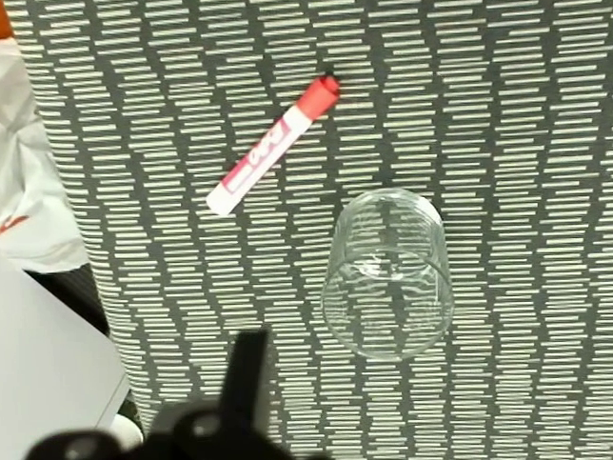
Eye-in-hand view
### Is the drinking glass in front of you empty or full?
Empty

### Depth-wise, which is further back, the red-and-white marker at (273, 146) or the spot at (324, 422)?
The spot at (324, 422)

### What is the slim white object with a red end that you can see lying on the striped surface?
A marker pen

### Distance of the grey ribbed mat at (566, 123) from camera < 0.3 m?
Nope

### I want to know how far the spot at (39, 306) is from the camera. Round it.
1.16 m

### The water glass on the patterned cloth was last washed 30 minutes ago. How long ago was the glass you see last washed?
The glass was last washed 30 minutes ago.

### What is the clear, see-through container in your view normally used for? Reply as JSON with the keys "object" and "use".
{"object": "glass", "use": "holding drinks"}

